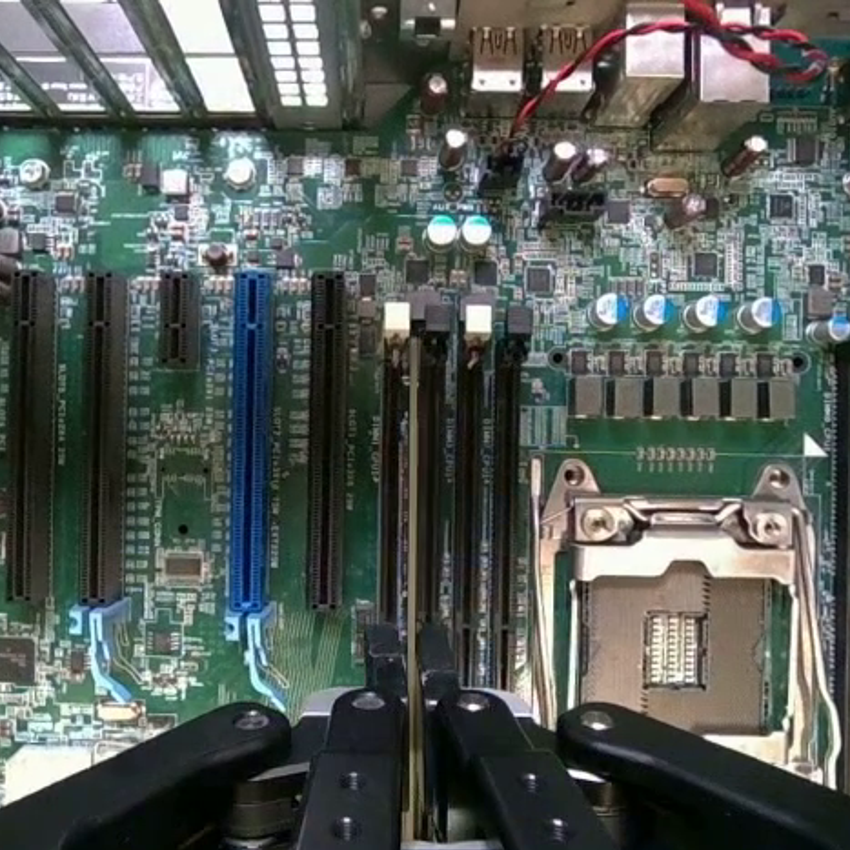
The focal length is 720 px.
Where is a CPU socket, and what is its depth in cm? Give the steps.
Location: (677, 619)
Edges: (534, 616), (816, 621)
Apparent size = sqrt((816 - 534)^2 + (621 - 616)^2) = 282 px
Physical size: about 7.7 cm
Depth = focal length * physical size / apparent size = 720 * 7.7 / 282 = 19.7 cm
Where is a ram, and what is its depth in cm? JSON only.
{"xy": [412, 530], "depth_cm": 19.1}
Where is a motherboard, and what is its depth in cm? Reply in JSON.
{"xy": [184, 601], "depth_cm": 19.8}
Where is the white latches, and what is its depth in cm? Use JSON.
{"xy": [397, 319], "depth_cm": 18.0}
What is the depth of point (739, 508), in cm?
19.1
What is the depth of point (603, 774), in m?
0.098
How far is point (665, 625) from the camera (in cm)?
19.3
